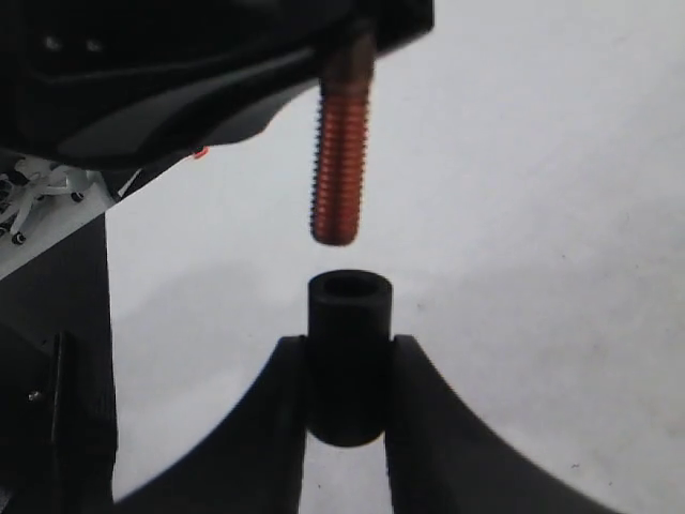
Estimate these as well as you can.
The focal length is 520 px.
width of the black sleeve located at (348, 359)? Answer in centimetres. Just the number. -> 1.7
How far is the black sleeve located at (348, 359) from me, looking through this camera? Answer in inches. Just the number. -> 4.1
